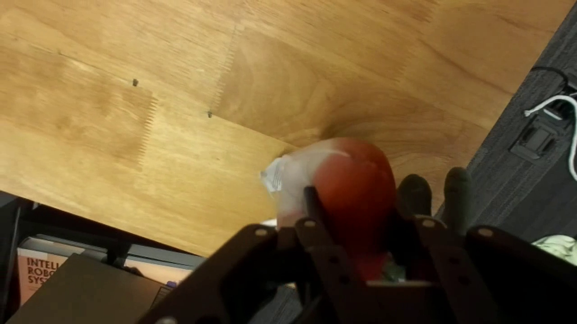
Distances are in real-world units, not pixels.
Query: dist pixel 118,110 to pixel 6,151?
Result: 11.5 cm
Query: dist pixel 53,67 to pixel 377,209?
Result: 28.2 cm
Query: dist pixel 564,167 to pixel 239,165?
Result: 152.7 cm
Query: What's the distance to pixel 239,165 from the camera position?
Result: 30.3 cm
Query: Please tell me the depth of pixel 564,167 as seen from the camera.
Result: 132.0 cm
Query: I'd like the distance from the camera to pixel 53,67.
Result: 27.1 cm
